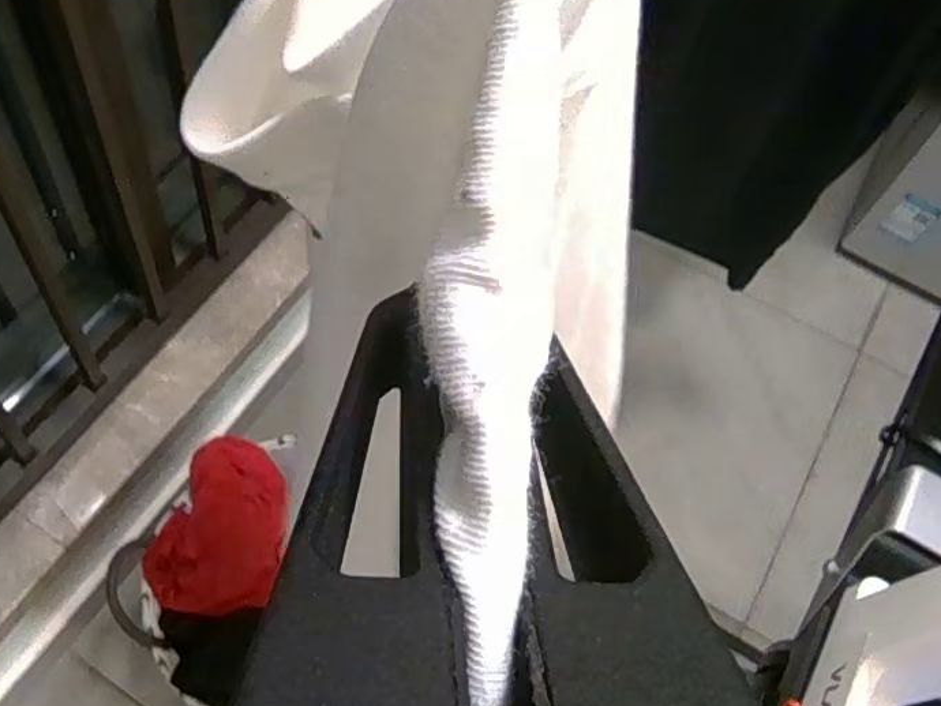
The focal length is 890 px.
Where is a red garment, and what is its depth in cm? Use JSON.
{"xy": [213, 560], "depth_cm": 96.4}
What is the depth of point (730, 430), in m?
1.40
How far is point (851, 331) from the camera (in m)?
1.51
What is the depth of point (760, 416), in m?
1.42
